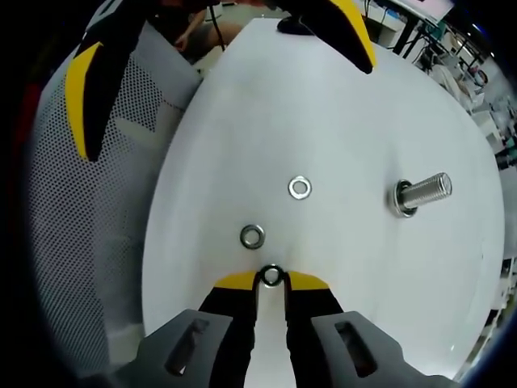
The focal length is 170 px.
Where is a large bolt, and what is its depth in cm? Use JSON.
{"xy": [408, 196], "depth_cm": 10.9}
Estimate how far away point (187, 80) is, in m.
0.16
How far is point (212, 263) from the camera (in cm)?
12.6
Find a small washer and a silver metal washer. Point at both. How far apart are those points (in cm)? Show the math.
Small washer: pixel (250, 228), depth ≈ 13.1 cm
Silver metal washer: pixel (299, 196), depth ≈ 13.7 cm
Difference across the image ≈ 4.6 cm
Depth difference = 13.7 − 13.1 = 0.6 cm
Distance = √(difference across the image² + depth difference²) = √(4.6² + 0.6²) = 4.6 cm
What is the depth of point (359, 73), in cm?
17.6
